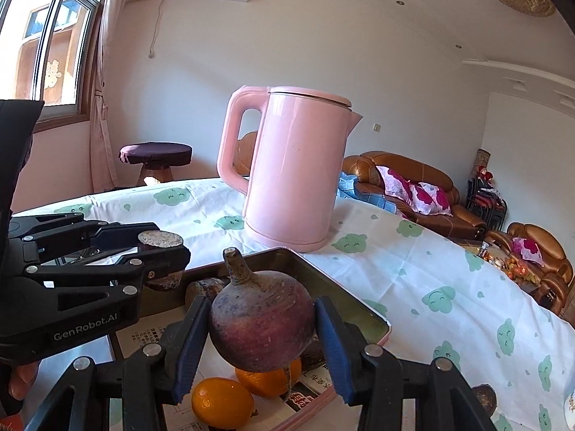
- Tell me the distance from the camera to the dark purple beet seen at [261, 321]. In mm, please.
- Relative to the camera, the dark purple beet seen at [261, 321] sits at a depth of 92 millimetres.
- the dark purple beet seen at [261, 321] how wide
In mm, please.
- The dark purple beet seen at [261, 321] is approximately 45 millimetres in width.
